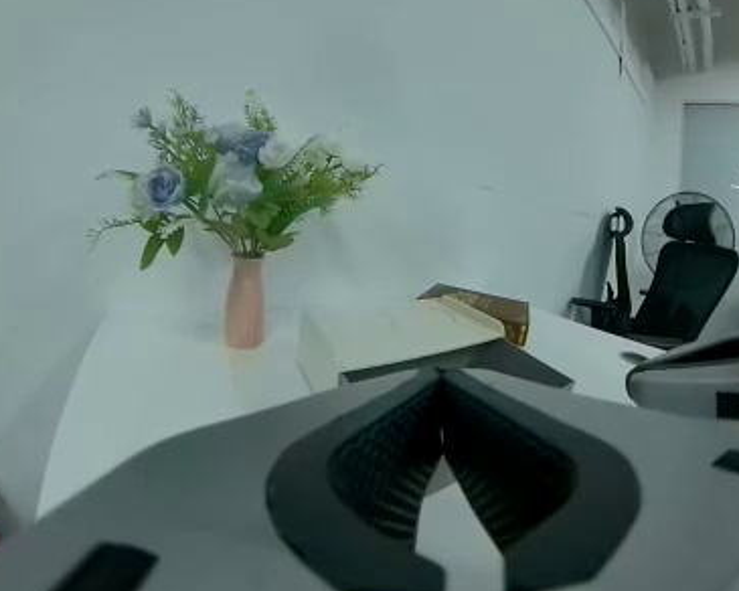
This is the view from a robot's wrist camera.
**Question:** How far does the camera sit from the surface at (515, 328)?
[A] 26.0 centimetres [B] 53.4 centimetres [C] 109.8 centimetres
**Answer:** [B]

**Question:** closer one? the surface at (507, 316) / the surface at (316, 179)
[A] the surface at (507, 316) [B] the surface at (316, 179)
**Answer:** [B]

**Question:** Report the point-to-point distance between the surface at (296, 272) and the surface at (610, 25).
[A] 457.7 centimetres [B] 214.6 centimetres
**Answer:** [B]

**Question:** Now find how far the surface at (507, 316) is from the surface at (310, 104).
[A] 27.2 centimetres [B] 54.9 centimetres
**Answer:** [B]

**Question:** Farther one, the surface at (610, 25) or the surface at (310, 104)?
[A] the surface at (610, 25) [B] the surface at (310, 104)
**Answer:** [A]

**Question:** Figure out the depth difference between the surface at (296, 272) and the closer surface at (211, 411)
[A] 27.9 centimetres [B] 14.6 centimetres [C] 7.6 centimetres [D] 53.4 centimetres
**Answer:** [A]

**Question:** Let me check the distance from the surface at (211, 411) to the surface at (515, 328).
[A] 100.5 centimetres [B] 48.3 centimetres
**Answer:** [B]

